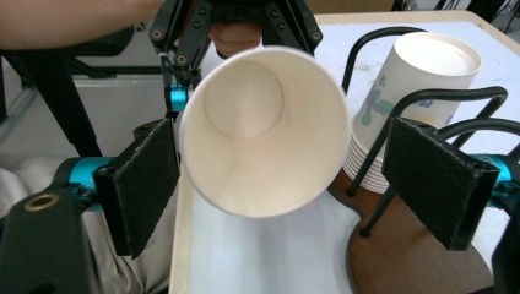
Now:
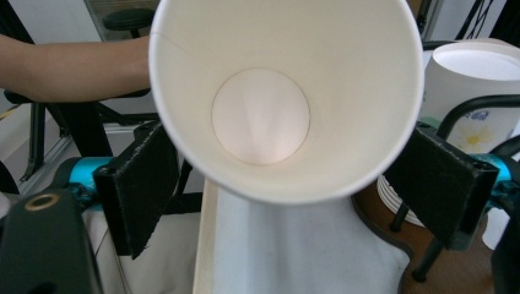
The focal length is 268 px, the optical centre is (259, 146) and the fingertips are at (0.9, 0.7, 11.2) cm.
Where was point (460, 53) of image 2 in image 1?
[419, 43]
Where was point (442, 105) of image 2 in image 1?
[396, 93]
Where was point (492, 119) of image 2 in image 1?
[435, 107]
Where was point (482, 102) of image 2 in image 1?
[426, 94]
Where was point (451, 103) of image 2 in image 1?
[404, 91]
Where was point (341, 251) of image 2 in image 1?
[304, 212]
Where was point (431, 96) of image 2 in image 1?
[389, 82]
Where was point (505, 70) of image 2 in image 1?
[453, 64]
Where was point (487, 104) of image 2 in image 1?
[429, 97]
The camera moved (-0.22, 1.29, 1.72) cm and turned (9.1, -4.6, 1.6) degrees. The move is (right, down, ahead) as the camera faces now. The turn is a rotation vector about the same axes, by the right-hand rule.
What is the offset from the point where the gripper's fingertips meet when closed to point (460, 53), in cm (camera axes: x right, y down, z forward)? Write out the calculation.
Same point in image 1: (419, 43)
Lens distortion: small
Corrected for the turn = (419, 43) rotated by (-9.1, 4.6, -1.6) degrees = (438, 81)
Parallax in y = 81 − 53 = 28 px
Pixels from centre = 81 − 146 = -65 px
Depth = (focal length × move down − pixels from centre × move ahead) ÷ parallax = (268 × 1.29 − (-65) × 1.72) ÷ 28 = (345.72 − (-111.8)) ÷ 28 = 457.52 ÷ 28 = 16.3 cm
Right of the camera ≈ 12.4 cm
Down from the camera ≈ -5.8 cm
From the fingertips = (right, down, depth) − fingertips = (12.4, -5.8, 16.3) − (0.9, 0.7, 11.2) = (11.5, -6.5, 5.1) cm
Between the fingers? no
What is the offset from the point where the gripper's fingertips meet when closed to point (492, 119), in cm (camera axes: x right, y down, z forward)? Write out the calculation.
Same point in image 1: (435, 107)
Lens distortion: small
Corrected for the turn = (435, 107) rotated by (-9.1, 4.6, -1.6) degrees = (464, 143)
Parallax in x = 464 − 492 = -28 px
Pixels from centre = 464 − 259 = 205 px
Depth = (focal length × move right − pixels from centre × move ahead) ÷ parallax = (268 × (-0.22) − 205 × 1.72) ÷ (-28) = (-58.96 − 352.6) ÷ (-28) = -411.56 ÷ (-28) = 14.7 cm
Right of the camera = (x − centre x) × depth ÷ focal length = (492 − 259) × 14.7 ÷ 268 = 12.8 cm
Down from the camera = (y − centre y) × depth ÷ focal length = (119 − 146) × 14.7 ÷ 268 = -1.5 cm
From the fingertips = (right, down, depth) − fingertips = (12.8, -1.5, 14.7) − (0.9, 0.7, 11.2) = (11.9, -2.2, 3.5) cm
Between the fingers? no
